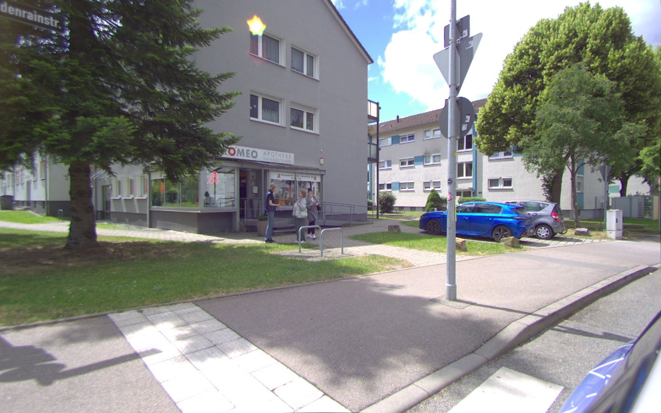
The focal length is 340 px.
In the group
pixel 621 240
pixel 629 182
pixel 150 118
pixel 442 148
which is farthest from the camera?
pixel 629 182

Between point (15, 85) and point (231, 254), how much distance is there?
4843 mm

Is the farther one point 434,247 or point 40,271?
point 434,247

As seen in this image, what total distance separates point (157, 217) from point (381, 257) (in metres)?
11.6

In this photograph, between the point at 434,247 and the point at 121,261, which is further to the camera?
the point at 434,247

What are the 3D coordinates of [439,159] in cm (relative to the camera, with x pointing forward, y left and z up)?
(3562, -1183, 432)

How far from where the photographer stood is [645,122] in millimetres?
18037

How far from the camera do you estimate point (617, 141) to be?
16.9m

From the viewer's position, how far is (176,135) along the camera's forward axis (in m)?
8.19

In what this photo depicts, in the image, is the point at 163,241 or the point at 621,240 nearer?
the point at 163,241

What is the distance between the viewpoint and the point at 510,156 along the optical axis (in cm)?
2980

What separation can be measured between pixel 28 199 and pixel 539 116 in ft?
125

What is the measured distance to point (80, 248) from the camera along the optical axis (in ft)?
27.0

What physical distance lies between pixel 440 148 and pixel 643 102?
17052mm

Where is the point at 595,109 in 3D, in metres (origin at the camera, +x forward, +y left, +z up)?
(17.14, -13.53, 4.51)

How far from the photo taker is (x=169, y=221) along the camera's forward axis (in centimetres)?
1473

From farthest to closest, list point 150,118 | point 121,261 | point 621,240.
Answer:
point 621,240
point 150,118
point 121,261

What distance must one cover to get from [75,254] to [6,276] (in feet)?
8.79

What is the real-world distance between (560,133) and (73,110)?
1926 centimetres

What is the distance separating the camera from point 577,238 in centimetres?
1445

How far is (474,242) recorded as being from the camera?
11343 mm

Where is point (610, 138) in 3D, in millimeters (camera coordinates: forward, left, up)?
(16306, -13564, 2962)

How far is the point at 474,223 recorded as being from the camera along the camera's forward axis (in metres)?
13.1
